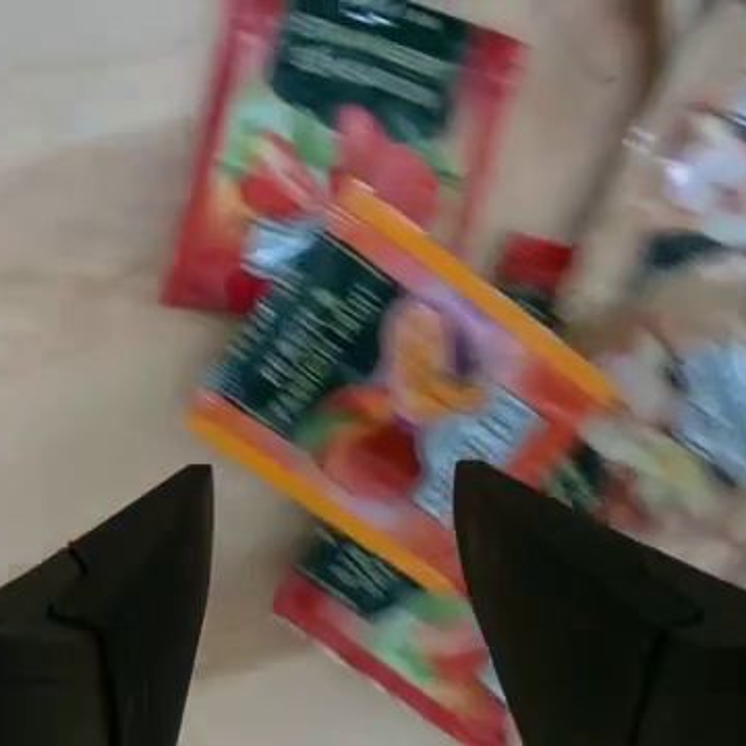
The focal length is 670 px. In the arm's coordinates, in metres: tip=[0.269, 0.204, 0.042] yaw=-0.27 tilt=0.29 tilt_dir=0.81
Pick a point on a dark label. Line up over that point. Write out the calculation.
Dark label: pixel (371, 52)
Going straight down, the gripper lands at: (297, 448)
Error right in the image ≈ 0.017 m
Error up in the image ≈ 0.087 m
Image right, in the arm's axes = (cos(yaw), sin(yaw)) = (cos(-0.27), sin(-0.27)) = (0.964, -0.267)
Image up, in the arm's axes = (-sin(yaw), cos(yaw)) = (0.267, 0.964)
Move = error right × image right + error up × image up = 0.017 × (0.964, -0.267) + 0.087 × (0.267, 0.964) = (0.040, 0.079) m
Goal = tip + move = (0.269, 0.204) + (0.040, 0.079) = (0.309, 0.283) m
Length of the move = √(0.040² + 0.079²) = 0.089 m
Lined up already (within 0.02 m)? 0.089 ≥ 0.02, so no
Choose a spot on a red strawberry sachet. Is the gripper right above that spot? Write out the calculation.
Red strawberry sachet: pixel (359, 92)
Going straight down, the gripper lands at: (297, 448)
Error right in the image ≈ 0.014 m
Error up in the image ≈ 0.078 m
Image right, in the arm's axes = (cos(yaw), sin(yaw)) = (cos(-0.27), sin(-0.27)) = (0.964, -0.267)
Image up, in the arm's axes = (-sin(yaw), cos(yaw)) = (0.267, 0.964)
Move = error right × image right + error up × image up = 0.014 × (0.964, -0.267) + 0.078 × (0.267, 0.964) = (0.034, 0.071) m
Goal = tip + move = (0.269, 0.204) + (0.034, 0.071) = (0.303, 0.275) m
Length of the move = √(0.034² + 0.071²) = 0.079 m
Lined up (within 0.02 m)? 0.079 ≥ 0.02, so no
